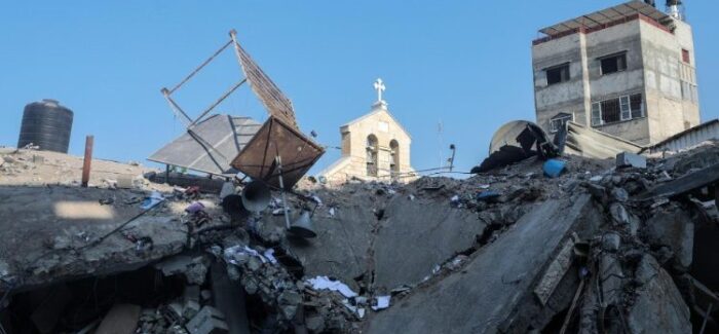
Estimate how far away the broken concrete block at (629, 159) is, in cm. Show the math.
Edges: (615, 159), (647, 160)
True size ≈ 38.2 cm
Apparent size = √((647 − 615)² + (160 − 159)²) = 32 px
Focal length ≈ 570 px
Distance from the camera = focal length × true size / apparent size = 570 × 38.2 / 32 = 680.4 cm
